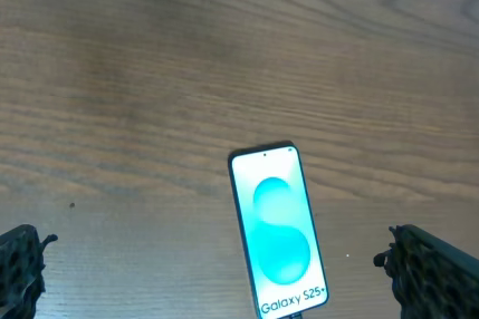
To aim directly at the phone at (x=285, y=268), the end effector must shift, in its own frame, down.
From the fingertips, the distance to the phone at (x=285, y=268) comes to 27.9 centimeters.
